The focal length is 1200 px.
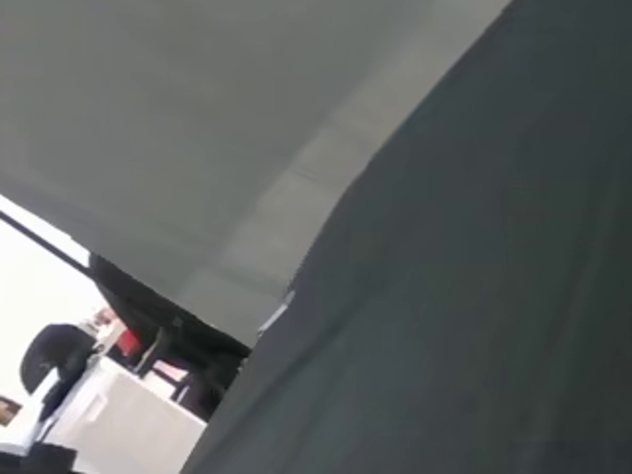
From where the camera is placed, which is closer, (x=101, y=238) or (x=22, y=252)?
(x=101, y=238)

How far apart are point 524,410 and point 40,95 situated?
1.317 metres

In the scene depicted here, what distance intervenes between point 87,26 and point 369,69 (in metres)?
0.336

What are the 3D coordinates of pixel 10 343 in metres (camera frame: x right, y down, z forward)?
(-1.660, 0.582, 6.707)

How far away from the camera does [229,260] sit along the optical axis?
1.661 meters

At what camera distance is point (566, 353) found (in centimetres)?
31.3

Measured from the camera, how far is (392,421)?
41.8cm

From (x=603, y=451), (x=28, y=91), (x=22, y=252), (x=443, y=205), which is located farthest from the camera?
(x=22, y=252)

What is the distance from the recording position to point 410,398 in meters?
0.418

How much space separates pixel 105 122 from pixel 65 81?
2.83 inches

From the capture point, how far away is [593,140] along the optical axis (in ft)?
1.386

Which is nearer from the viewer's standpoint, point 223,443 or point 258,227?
point 223,443

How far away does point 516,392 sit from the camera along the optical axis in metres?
0.327

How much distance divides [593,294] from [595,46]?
0.226m

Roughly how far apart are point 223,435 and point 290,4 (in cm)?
66.7

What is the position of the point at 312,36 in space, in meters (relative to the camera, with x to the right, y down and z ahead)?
(-0.004, -0.222, 1.327)

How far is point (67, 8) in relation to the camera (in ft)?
4.610

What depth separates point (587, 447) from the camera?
0.865ft

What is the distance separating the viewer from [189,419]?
2.831m

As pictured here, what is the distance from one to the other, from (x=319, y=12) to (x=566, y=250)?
957 millimetres

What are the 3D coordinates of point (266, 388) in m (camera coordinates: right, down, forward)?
(-0.029, 0.088, 0.702)

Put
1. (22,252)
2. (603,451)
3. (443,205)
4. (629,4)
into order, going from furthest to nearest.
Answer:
(22,252) → (443,205) → (629,4) → (603,451)

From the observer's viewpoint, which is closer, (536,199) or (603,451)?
(603,451)
